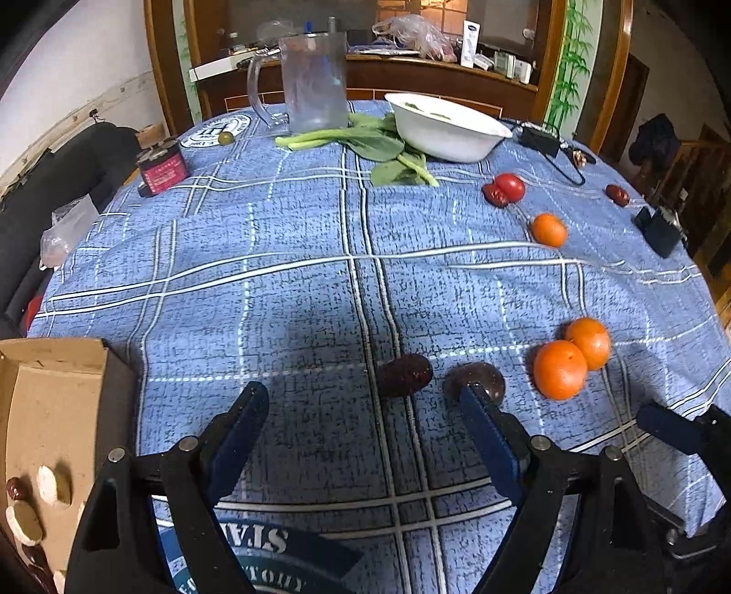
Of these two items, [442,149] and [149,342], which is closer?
[149,342]

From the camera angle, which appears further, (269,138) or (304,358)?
(269,138)

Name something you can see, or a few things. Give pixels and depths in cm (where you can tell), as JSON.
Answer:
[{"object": "cardboard box", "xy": [55, 402]}, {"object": "small red jar", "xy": [162, 167], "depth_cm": 22.7}]

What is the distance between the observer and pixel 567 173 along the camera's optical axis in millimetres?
311

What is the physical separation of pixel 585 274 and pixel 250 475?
0.824 feet

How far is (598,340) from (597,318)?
2.38 inches

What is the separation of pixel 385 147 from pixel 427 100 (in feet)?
0.387

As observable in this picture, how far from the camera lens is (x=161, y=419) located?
117mm

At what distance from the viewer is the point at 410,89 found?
0.631 metres

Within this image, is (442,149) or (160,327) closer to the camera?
(160,327)

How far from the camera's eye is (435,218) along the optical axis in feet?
0.648

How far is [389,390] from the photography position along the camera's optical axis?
12.8 cm

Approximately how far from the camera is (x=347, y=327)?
0.154m

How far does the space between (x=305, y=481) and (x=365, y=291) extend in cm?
10.9

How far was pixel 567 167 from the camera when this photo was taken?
12.78 inches

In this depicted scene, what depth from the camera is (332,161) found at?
0.268 metres

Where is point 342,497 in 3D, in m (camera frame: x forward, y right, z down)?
(0.104, -0.010, 0.085)

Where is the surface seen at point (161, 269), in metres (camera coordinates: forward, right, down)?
(0.177, -0.160, -0.030)
